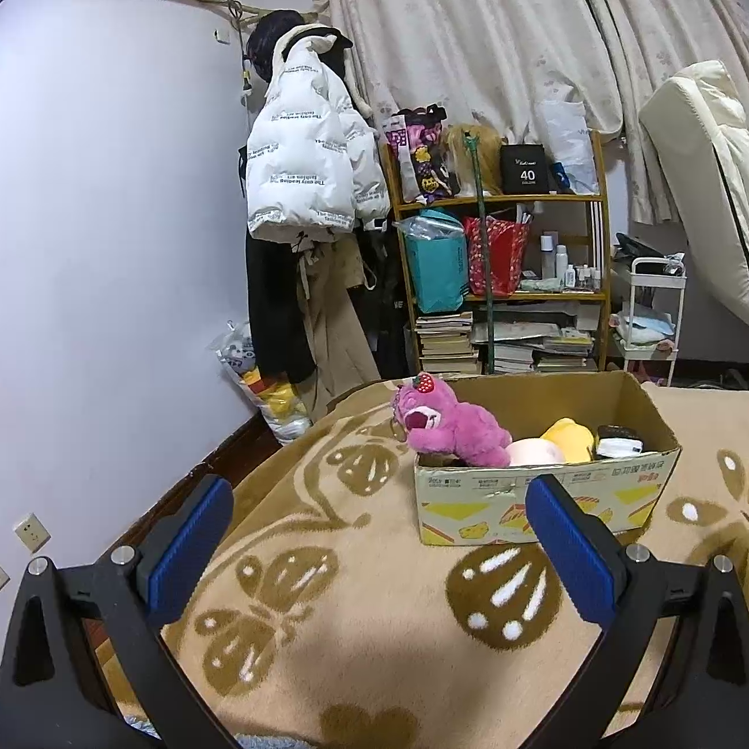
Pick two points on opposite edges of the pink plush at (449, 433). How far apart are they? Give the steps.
Actual span ~ 5.0 cm
Edge pixels: (437, 452), (470, 403)
Span in pixels = sqrt((470 - 437)**2 + (452 - 403)**2) = 59 px
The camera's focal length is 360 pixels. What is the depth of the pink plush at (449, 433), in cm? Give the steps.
Depth = focal length * actual span / span in pixels = 360 * 5.0 / 59 = 30.5 cm
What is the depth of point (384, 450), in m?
0.496
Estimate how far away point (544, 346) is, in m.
1.144
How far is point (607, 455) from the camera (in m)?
0.289
